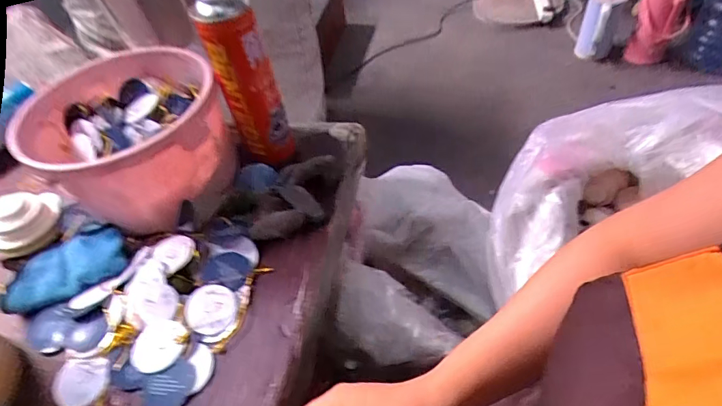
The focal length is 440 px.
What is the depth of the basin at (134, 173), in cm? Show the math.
Edges: (5, 142), (234, 142)
Physical span ≈ 28.1 cm
Apparent span = 234 - 5 = 229 px
Depth = focal length * physical span / apparent span = 440 * 28.1 / 229 = 54.0 cm
